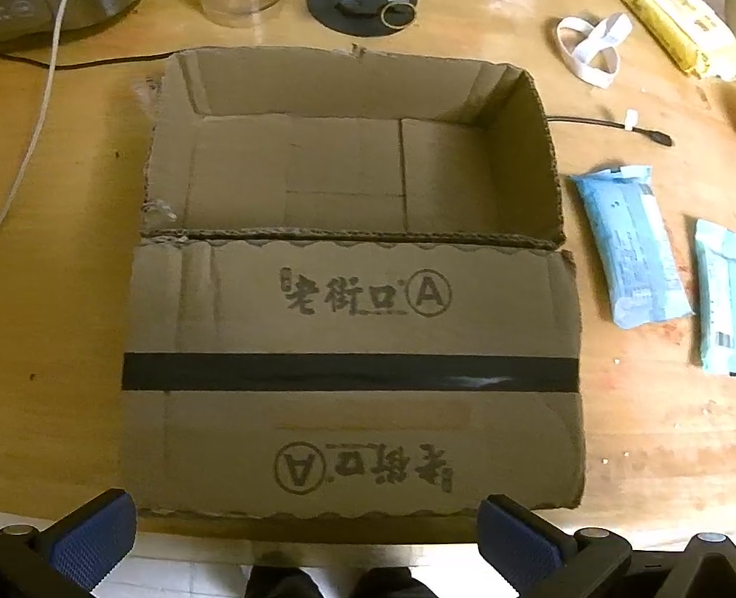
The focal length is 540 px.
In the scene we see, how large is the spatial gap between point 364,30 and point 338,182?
15.6cm

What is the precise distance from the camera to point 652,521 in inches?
13.03

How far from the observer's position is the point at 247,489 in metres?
0.222

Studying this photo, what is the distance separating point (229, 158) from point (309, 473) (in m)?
0.228

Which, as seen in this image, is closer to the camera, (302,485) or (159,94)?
(302,485)

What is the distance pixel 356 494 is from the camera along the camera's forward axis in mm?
229

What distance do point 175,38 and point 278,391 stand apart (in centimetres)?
32.6

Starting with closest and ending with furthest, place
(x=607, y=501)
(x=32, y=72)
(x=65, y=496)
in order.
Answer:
(x=65, y=496) < (x=607, y=501) < (x=32, y=72)

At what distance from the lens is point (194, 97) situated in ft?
1.118

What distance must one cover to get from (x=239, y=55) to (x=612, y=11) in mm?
414

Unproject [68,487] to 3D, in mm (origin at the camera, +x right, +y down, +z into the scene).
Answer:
(-186, 115, 285)

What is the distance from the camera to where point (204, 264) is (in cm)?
24.9

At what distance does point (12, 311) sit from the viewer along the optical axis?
0.312 m

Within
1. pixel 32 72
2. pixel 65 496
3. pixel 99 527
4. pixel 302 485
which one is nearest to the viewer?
pixel 99 527

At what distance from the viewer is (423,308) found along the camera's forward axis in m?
0.257

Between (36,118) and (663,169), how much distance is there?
1.721 feet

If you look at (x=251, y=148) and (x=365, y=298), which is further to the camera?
(x=251, y=148)

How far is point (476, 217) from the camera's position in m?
0.367

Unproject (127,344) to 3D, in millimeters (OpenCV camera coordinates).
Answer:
(-111, 19, 233)

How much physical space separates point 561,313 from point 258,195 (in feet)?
0.674

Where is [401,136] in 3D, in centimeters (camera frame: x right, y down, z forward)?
(2.6, -11.7, 37.9)

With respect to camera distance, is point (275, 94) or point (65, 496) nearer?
point (65, 496)

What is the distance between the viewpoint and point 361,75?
0.337m
